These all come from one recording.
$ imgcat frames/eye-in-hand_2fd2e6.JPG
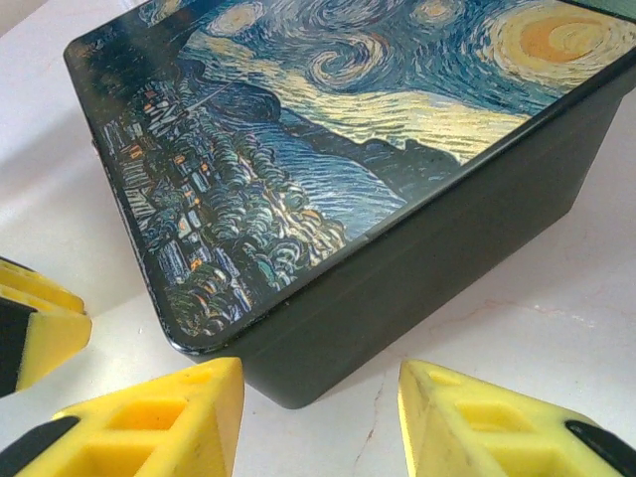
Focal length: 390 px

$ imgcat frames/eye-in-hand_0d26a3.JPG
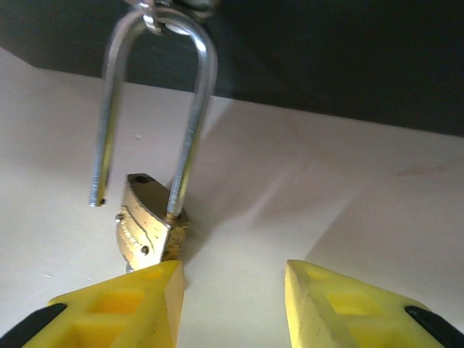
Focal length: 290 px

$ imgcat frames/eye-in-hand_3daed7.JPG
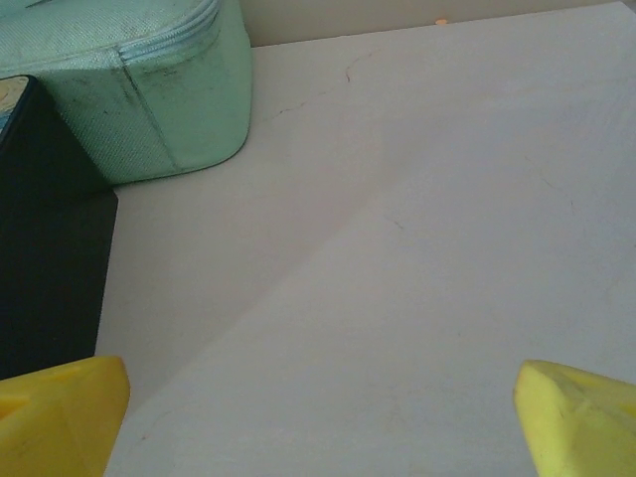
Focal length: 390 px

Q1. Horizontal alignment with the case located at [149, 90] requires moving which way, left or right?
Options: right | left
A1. left

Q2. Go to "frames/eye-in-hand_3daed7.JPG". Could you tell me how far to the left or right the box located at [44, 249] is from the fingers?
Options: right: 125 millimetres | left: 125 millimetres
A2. left: 125 millimetres

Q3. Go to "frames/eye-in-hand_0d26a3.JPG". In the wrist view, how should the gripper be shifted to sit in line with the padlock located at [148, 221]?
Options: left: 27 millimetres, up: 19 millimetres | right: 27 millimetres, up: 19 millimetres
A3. left: 27 millimetres, up: 19 millimetres

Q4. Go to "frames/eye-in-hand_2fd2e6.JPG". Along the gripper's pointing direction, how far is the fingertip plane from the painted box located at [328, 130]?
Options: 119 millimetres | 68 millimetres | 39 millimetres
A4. 68 millimetres

